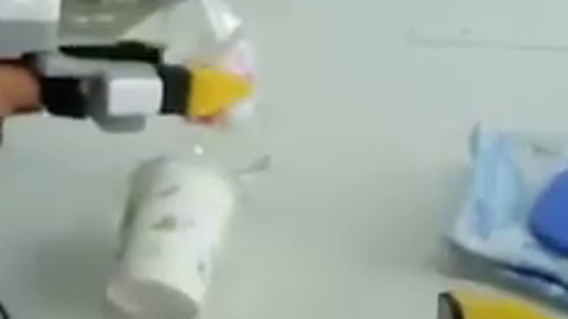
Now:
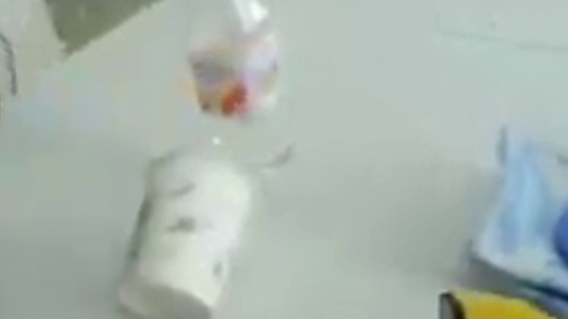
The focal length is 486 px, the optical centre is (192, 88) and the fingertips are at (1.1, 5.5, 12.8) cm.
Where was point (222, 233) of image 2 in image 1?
[205, 233]
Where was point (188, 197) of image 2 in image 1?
[172, 197]
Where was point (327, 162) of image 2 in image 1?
[306, 166]
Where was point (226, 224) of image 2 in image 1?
[209, 224]
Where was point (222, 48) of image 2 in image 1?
[198, 59]
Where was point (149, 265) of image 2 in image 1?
[136, 263]
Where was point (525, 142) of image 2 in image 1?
[498, 135]
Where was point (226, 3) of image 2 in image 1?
[201, 15]
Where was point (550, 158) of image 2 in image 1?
[524, 148]
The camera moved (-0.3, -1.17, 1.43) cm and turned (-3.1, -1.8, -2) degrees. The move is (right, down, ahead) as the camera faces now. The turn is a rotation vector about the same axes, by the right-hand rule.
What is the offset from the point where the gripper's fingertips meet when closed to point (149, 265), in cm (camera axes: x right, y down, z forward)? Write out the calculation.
Same point in image 1: (136, 263)
Lens distortion: small
Corrected for the turn = (136, 263) rotated by (3.1, 1.8, 2) degrees = (147, 232)
Shift in y = 232 - 265 = -33 px
Pixels from centre = 232 - 88 = 144 px
Depth = (focal length * move down - pixels from centre * move ahead) / shift = (486 * (-1.17) - 144 * 1.43) / (-33) = (-568.62 - 205.92) / (-33) = -774.54 / (-33) = 23.5 cm
Right of the camera: about -2.2 cm
Down from the camera: about 9.0 cm
From the fingertips = (right, down, depth) - fingertips = (-2.2, 9.0, 23.5) - (1.1, 5.5, 12.8) = (-3.3, 3.5, 10.7) cm
Is that point where the fingertips would close? no
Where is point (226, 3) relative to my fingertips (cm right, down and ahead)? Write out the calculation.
Same point in image 1: (201, 15)
Lens distortion: small
Corrected for the turn = (201, 15) rotated by (3.1, 1.8, 2) degrees = (219, -12)
Shift in y = -12 - 3 = -15 px
Pixels from centre = -12 - 88 = -100 px
Depth = (focal length * move down - pixels from centre * move ahead) / shift = (486 * (-1.17) - (-100) * 1.43) / (-15) = (-568.62 - (-143)) / (-15) = -425.62 / (-15) = 28.4 cm
Right of the camera = (x - centre x) * depth / focal length = (226 - 192) * 28.4 / 486 = 2.0 cm
Down from the camera = (y - centre y) * depth / focal length = (3 - 88) * 28.4 / 486 = -5.0 cm
From the fingertips = (right, down, depth) - fingertips = (2.0, -5.0, 28.4) - (1.1, 5.5, 12.8) = (0.9, -10.5, 15.6) cm
Is that point where the fingertips would close? no
